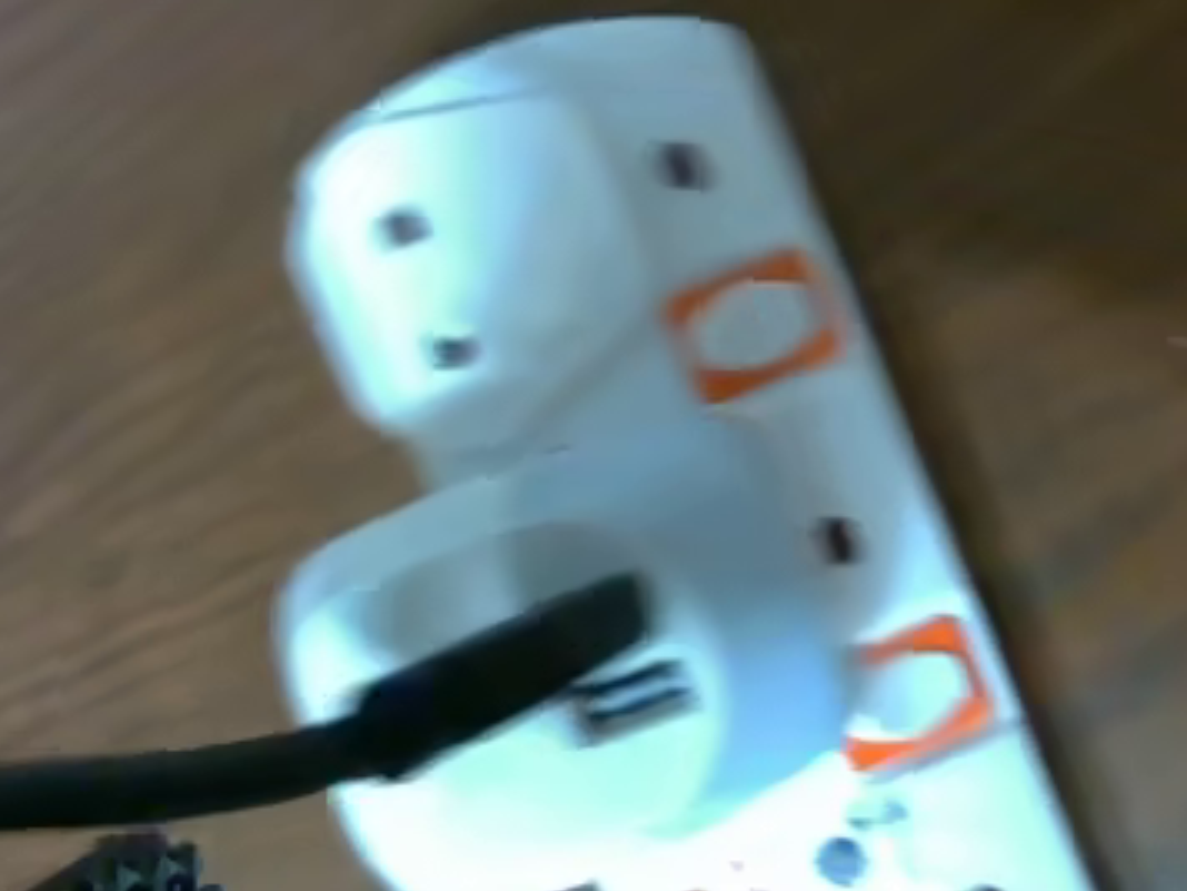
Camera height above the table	17.4 cm
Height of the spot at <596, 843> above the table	6.0 cm
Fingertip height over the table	8.6 cm
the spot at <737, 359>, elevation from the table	2.7 cm
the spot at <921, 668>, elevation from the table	2.5 cm
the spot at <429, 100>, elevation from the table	2.9 cm
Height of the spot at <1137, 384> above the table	0.0 cm
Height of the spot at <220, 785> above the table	11.0 cm
